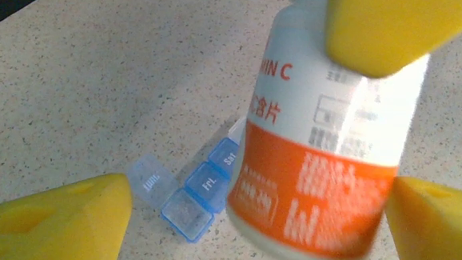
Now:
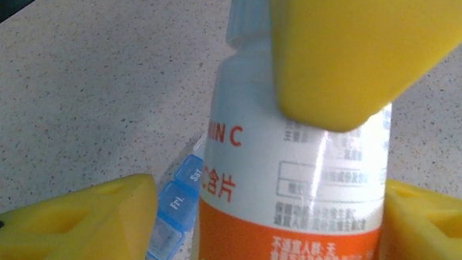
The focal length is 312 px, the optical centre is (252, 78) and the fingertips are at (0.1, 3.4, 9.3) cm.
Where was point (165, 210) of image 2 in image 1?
[197, 190]
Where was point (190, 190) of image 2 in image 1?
[223, 173]
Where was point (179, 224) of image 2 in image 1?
[209, 205]
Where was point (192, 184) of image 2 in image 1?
[225, 167]
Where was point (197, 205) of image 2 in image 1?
[228, 188]
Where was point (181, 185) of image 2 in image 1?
[214, 166]
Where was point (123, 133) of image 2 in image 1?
[160, 108]
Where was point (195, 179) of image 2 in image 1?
[228, 163]
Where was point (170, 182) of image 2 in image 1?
[203, 162]
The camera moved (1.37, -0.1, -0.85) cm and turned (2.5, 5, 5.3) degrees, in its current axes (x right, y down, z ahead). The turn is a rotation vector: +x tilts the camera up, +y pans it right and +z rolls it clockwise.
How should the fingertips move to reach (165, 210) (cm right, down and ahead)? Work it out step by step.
Match in image 1: (197, 190)
Lens distortion: small
Without the rotation = (197, 190) rotated by (-2.5, -5, -5.3) degrees = (179, 214)
Parallax in x = 179 - 165 = 14 px
Pixels from centre = 179 - 252 = -73 px
Depth = (focal length · move right - pixels from centre · move ahead) / parallax = (312 · 1.37 - (-73) · (-0.85)) / 14 = (427.44 - 62.05) / 14 = 365.39 / 14 = 26.1 cm
Right of the camera = (x - centre x) · depth / focal length = (165 - 252) · 26.1 / 312 = -7.3 cm
Down from the camera = (y - centre y) · depth / focal length = (210 - 78) · 26.1 / 312 = 11.0 cm
Offset = (right, down, depth) - fingertips = (-7.3, 11.0, 26.1) - (0.1, 3.4, 9.3) = (-7.4, 7.6, 16.8) cm
Between the fingers? no
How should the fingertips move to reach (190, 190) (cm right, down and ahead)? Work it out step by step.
Match in image 1: (223, 173)
Lens distortion: small
Without the rotation = (223, 173) rotated by (-2.5, -5, -5.3) degrees = (204, 193)
Parallax in x = 204 - 190 = 14 px
Pixels from centre = 204 - 252 = -48 px
Depth = (focal length · move right - pixels from centre · move ahead) / parallax = (312 · 1.37 - (-48) · (-0.85)) / 14 = (427.44 - 40.8) / 14 = 386.64 / 14 = 27.6 cm
Right of the camera = (x - centre x) · depth / focal length = (190 - 252) · 27.6 / 312 = -5.5 cm
Down from the camera = (y - centre y) · depth / focal length = (190 - 78) · 27.6 / 312 = 9.9 cm
Offset = (right, down, depth) - fingertips = (-5.5, 9.9, 27.6) - (0.1, 3.4, 9.3) = (-5.6, 6.5, 18.3) cm
Between the fingers? no
